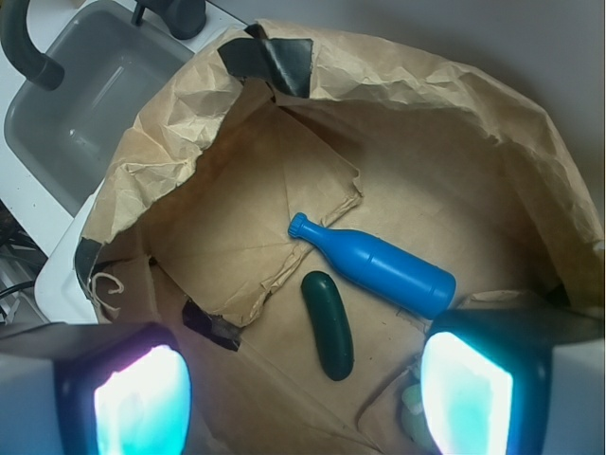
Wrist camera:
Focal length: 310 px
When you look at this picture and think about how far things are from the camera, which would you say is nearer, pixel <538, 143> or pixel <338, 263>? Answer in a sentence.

Pixel <538, 143> is the nearer one.

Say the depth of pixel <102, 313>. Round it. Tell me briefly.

Close to 0.11 m.

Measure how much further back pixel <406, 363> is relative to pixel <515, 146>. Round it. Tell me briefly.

About 0.08 m further away.

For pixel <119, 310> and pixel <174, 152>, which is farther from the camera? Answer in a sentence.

Pixel <174, 152> is the farther one.

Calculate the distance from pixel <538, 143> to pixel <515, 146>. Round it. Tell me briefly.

Around 0.01 m.

